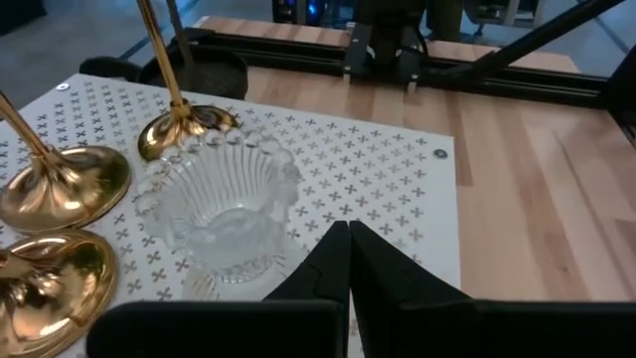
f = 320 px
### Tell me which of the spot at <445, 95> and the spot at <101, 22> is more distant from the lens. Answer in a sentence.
Seen from the camera, of the spot at <445, 95> and the spot at <101, 22> the further one is the spot at <101, 22>.

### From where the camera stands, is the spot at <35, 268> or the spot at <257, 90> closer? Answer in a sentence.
Between the spot at <257, 90> and the spot at <35, 268>, the nearer to the camera turns out to be the spot at <35, 268>.

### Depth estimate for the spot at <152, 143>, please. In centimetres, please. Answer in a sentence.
The distance between the camera and the spot at <152, 143> comes out to 21.8 cm.

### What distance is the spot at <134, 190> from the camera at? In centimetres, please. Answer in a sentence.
Seen from the camera, the spot at <134, 190> lies at a depth of 20.2 cm.

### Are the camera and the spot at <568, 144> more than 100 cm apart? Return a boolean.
false

